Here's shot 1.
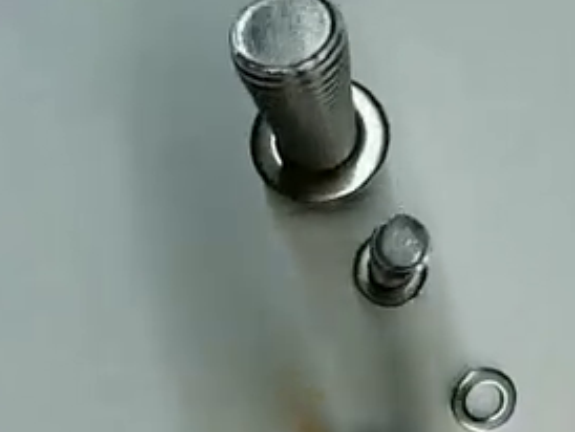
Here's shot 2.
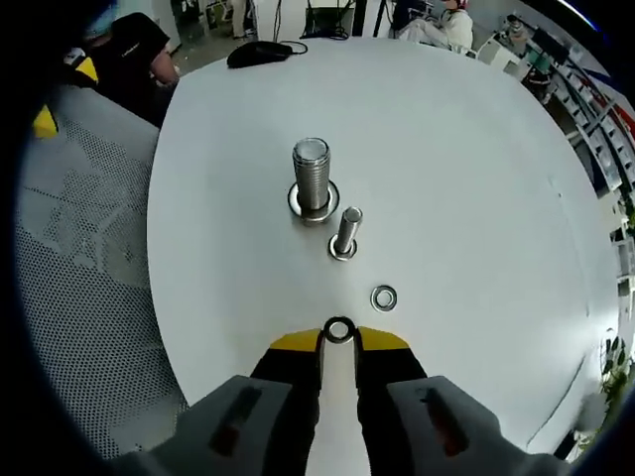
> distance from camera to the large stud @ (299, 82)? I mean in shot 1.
0.07 m.
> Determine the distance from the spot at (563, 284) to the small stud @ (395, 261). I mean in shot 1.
0.08 m.
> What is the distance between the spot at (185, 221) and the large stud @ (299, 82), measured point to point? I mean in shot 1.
0.08 m.
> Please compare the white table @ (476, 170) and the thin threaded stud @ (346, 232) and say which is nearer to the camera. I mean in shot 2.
The thin threaded stud.
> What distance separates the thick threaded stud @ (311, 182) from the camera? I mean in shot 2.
0.11 m.
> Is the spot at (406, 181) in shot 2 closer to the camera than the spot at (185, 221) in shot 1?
No.
